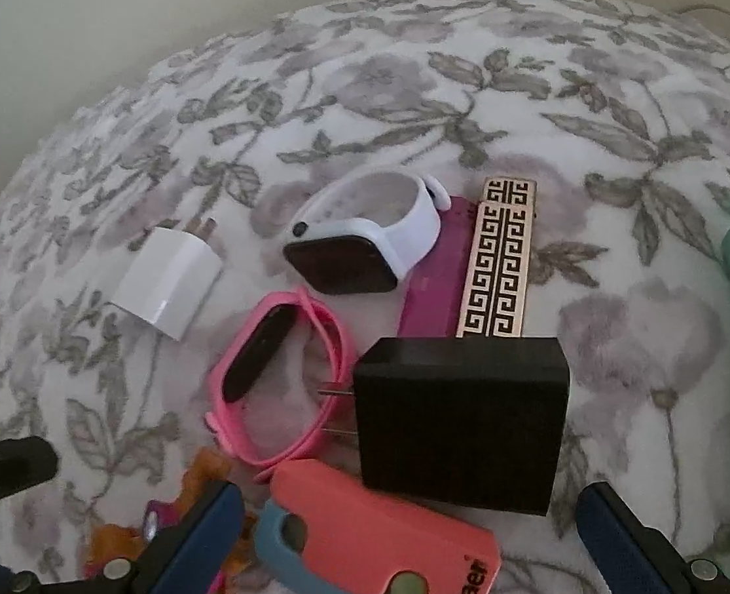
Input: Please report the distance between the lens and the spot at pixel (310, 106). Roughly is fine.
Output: about 9 inches
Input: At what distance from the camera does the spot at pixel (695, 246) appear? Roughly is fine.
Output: about 5 inches
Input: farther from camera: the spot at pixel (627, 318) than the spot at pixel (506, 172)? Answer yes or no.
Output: no
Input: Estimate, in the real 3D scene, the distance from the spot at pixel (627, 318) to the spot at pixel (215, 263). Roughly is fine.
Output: about 7 inches
